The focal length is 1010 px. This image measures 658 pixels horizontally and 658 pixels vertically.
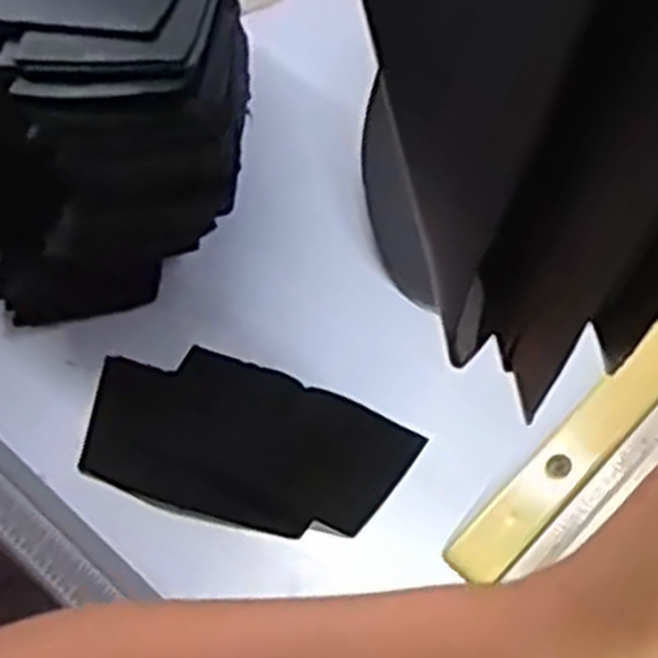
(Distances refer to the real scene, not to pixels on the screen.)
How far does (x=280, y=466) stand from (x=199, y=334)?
0.092m

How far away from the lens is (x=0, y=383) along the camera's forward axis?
56.4 cm

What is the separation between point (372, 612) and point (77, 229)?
0.924 ft

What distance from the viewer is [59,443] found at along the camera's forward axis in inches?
21.15

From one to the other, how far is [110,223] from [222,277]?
84mm

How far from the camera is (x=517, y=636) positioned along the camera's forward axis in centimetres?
28.6

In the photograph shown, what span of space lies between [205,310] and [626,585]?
34.5cm

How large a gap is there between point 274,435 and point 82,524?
0.107 meters

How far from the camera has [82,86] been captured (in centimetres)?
44.2

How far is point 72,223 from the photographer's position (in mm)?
515

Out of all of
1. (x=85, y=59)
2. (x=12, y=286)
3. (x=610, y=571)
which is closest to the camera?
(x=610, y=571)

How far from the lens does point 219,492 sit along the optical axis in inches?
20.47

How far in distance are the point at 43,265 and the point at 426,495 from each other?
0.230 meters

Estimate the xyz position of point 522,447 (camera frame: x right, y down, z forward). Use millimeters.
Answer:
(99, 61, 509)

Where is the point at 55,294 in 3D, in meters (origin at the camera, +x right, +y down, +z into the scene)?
(-0.145, -0.016, 0.561)

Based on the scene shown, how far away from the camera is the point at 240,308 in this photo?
1.877ft

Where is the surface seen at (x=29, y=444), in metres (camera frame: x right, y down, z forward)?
(-0.156, 0.062, 0.539)

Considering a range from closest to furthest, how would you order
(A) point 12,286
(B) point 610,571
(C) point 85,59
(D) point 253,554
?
1. (B) point 610,571
2. (C) point 85,59
3. (D) point 253,554
4. (A) point 12,286

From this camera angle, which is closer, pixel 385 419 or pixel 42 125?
pixel 42 125

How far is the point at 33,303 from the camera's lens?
56.7 centimetres

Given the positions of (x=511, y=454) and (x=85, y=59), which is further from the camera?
(x=511, y=454)

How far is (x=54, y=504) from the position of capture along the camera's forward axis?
523mm
